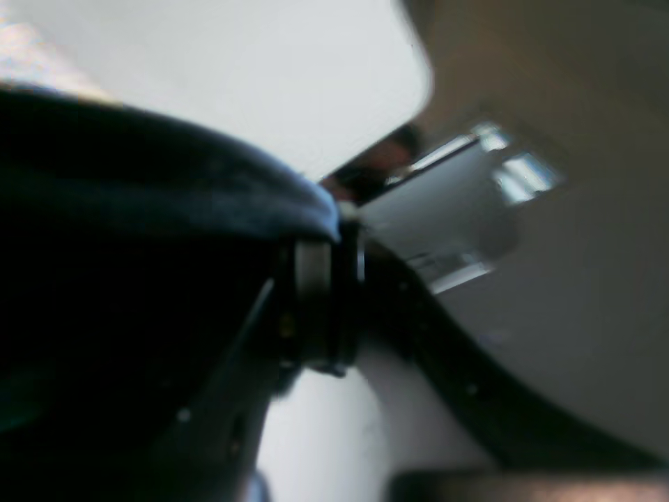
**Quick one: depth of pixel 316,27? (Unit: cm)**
approx. 58.1 cm

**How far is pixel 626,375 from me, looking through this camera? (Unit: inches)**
approx. 57.0 in

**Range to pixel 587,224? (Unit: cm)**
approx. 177.9 cm

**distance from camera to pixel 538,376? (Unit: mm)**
approx. 1593 mm

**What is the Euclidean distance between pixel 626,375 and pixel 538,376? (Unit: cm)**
approx. 29.5 cm

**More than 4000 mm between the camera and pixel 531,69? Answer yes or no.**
no

